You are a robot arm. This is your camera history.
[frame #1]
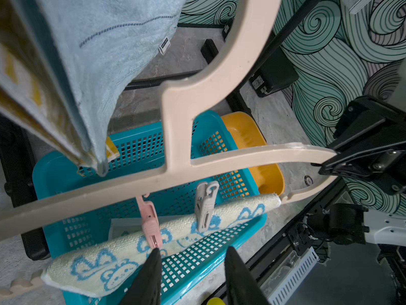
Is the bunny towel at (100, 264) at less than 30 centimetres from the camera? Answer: yes
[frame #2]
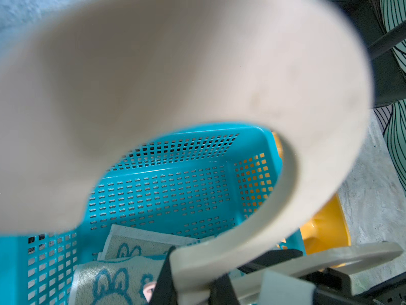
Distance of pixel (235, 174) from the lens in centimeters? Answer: 35.5 centimetres
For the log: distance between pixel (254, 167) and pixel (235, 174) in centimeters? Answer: 5.7 centimetres
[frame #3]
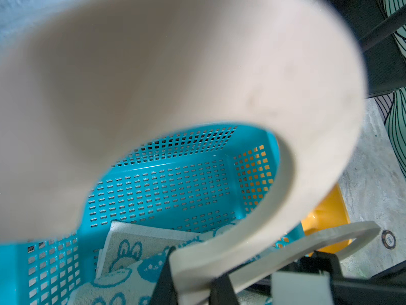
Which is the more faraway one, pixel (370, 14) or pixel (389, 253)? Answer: pixel (370, 14)
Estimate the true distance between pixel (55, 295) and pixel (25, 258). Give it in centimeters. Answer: 6.3 centimetres
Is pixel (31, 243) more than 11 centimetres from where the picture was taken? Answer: yes
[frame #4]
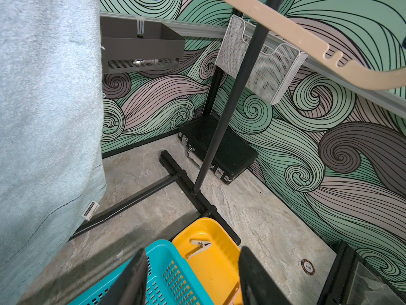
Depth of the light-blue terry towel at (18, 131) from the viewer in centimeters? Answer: 13.6 centimetres
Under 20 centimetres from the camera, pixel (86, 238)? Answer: no
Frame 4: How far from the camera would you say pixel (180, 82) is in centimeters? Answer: 68.5 centimetres
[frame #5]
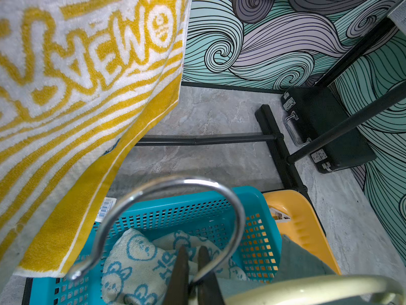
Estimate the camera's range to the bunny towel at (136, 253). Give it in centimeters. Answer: 26.6 centimetres
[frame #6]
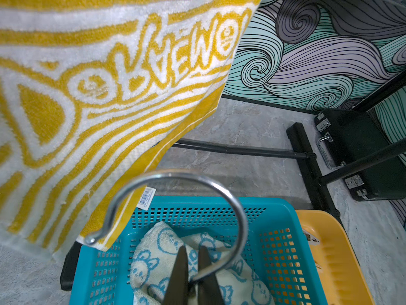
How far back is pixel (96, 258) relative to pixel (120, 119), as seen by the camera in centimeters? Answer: 6.4 centimetres
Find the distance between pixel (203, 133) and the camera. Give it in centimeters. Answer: 49.3 centimetres
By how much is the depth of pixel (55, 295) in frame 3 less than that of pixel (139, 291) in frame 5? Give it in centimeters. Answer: 6.6 centimetres
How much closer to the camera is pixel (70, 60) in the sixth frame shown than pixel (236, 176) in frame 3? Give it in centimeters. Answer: 25.9 centimetres
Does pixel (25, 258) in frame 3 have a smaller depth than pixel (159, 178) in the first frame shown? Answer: no
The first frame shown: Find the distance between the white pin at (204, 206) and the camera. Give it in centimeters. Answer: 17.1 centimetres
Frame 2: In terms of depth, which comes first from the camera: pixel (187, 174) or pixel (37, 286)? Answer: pixel (37, 286)
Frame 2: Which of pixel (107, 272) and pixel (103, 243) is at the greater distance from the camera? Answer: pixel (103, 243)
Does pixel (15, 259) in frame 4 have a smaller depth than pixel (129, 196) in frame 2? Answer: yes
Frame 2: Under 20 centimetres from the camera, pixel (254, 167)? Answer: no
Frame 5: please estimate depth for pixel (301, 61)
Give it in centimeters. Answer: 64.6 centimetres
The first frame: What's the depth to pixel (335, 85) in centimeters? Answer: 66.4 centimetres
